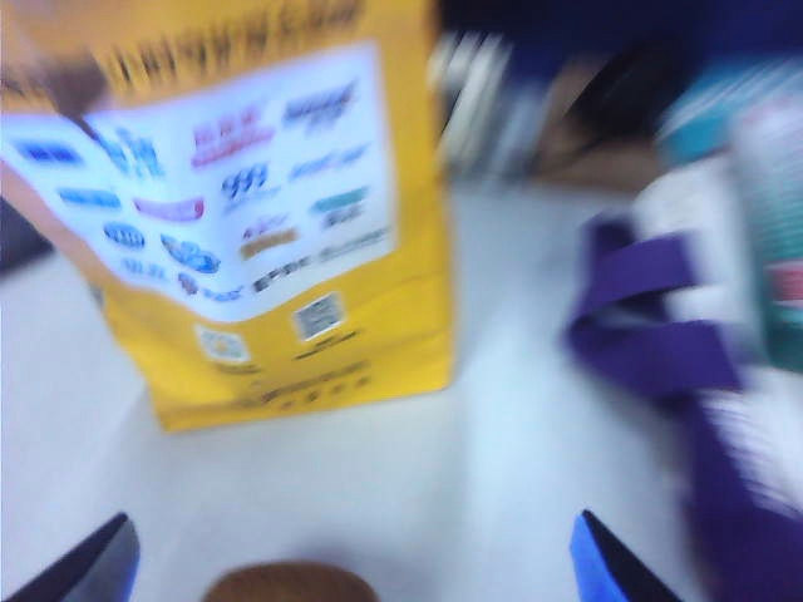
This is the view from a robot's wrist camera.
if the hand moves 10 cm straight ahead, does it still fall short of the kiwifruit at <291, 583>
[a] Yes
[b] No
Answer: [b] No
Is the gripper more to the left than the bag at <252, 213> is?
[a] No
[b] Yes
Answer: [a] No
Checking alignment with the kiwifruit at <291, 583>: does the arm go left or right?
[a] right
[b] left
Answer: [b] left
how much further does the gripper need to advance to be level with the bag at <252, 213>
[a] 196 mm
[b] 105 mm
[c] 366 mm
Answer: [b] 105 mm
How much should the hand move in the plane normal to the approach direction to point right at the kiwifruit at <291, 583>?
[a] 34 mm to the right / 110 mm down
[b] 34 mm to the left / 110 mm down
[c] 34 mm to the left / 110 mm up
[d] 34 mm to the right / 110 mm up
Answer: [b] 34 mm to the left / 110 mm down
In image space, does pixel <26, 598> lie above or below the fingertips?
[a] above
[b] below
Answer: [b] below
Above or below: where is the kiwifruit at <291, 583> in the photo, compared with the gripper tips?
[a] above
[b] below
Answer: [b] below
